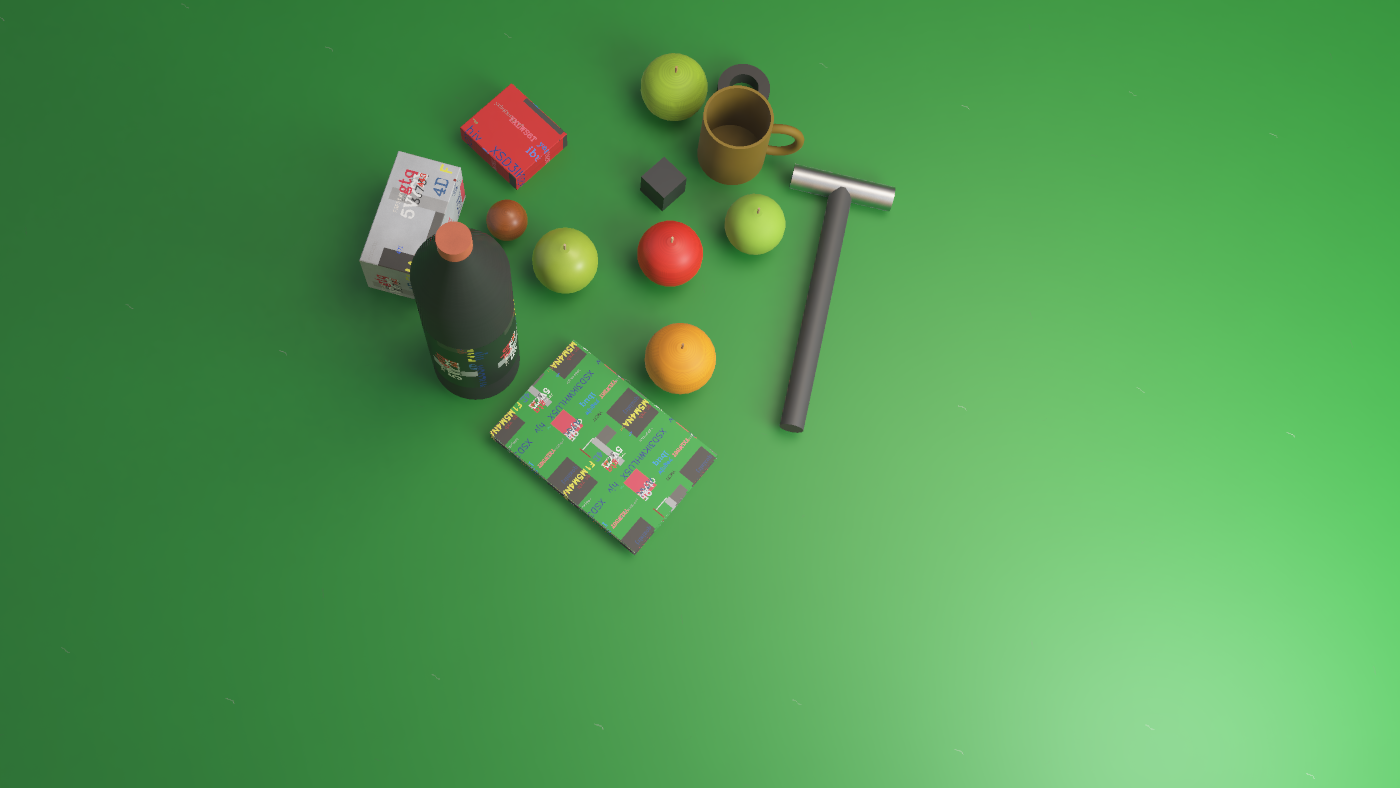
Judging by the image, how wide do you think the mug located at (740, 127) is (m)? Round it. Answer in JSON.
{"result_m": 0.1}
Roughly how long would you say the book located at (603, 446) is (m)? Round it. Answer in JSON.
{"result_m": 0.2}
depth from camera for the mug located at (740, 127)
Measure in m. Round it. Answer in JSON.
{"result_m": 1.7}
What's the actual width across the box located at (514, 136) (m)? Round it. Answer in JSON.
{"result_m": 0.1}
